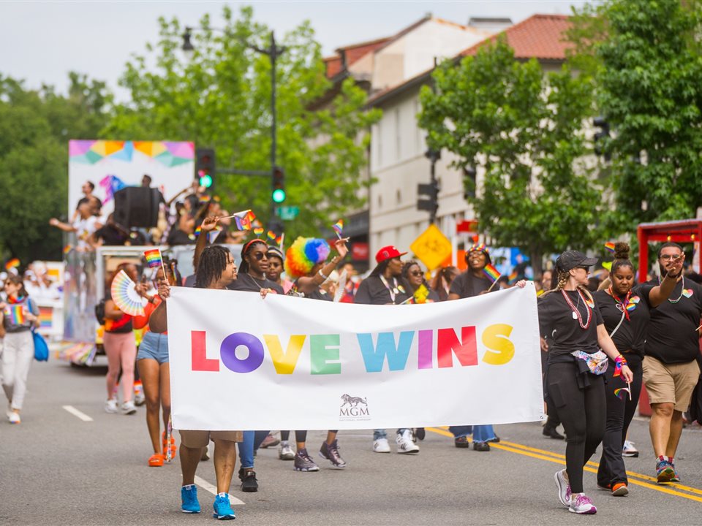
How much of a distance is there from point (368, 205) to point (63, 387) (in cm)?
4219

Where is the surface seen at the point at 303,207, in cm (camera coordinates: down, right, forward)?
(-219, -187, 5298)

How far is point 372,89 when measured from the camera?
6495 cm

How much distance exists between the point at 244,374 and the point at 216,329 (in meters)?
0.38

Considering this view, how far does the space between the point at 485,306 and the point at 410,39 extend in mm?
54829

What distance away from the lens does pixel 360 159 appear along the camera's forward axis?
5398 centimetres

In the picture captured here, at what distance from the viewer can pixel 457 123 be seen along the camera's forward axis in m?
34.6

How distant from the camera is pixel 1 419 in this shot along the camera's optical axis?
1742 cm

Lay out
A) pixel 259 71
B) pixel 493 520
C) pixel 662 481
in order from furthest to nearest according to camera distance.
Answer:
pixel 259 71, pixel 662 481, pixel 493 520

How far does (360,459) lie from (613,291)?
341 centimetres

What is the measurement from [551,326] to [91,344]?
59.1 feet

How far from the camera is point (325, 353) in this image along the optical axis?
9842mm

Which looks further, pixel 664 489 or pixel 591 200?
pixel 591 200

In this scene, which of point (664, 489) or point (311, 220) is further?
point (311, 220)

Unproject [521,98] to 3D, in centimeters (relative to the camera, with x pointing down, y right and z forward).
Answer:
(-426, 441, 3477)

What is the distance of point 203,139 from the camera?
51.7 meters

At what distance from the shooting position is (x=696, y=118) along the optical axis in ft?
92.3

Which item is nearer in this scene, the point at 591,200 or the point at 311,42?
the point at 591,200

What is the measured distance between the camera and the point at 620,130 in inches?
1119

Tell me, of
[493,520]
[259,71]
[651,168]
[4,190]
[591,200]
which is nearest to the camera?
[493,520]

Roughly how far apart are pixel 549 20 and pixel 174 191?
31.6 meters

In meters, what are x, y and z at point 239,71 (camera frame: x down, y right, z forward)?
(-7.32, -4.27, 51.17)

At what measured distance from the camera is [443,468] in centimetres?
1221
